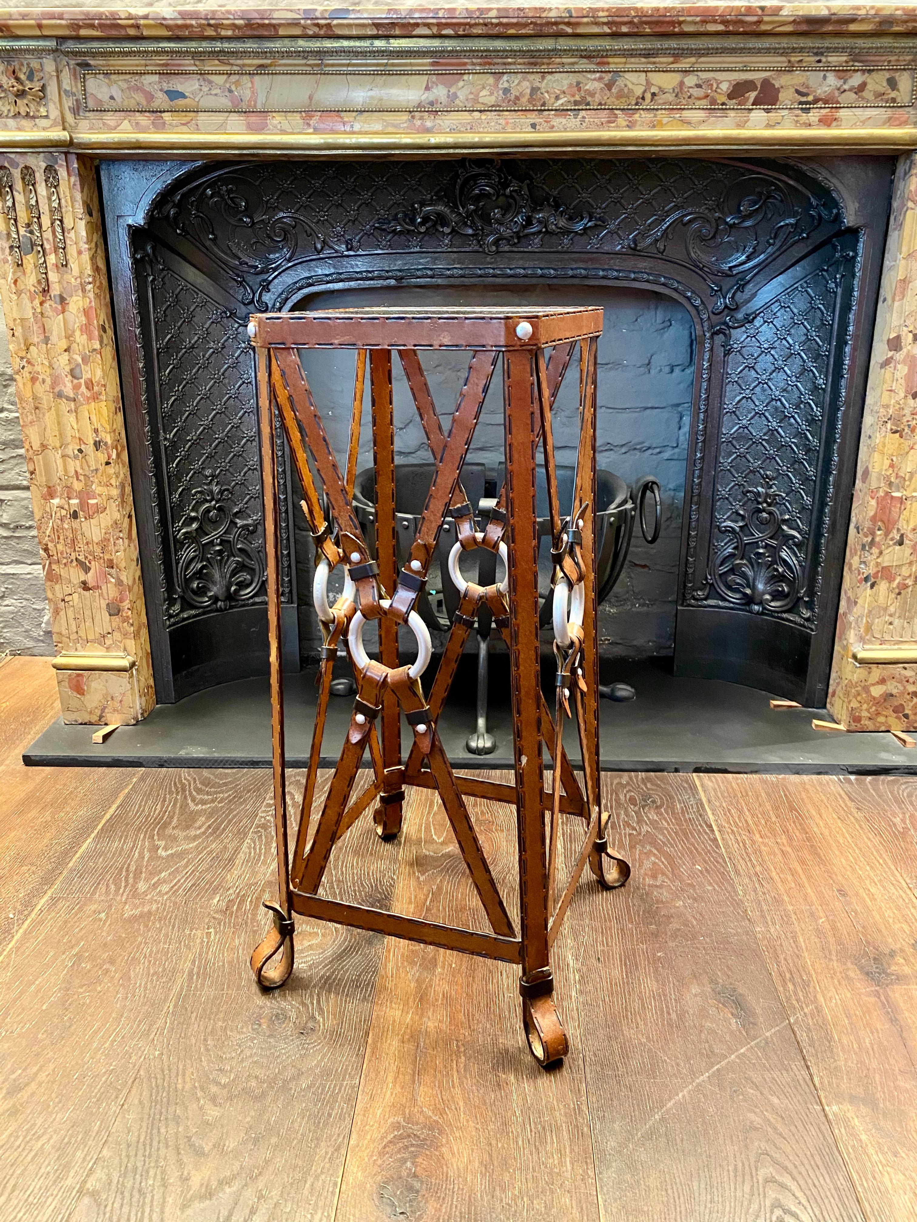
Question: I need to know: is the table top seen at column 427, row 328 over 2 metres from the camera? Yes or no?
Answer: No

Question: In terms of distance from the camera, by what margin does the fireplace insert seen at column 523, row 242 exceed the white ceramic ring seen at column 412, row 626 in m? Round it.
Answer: About 0.6 metres

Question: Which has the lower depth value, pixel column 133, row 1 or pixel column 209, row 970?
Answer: Pixel column 209, row 970

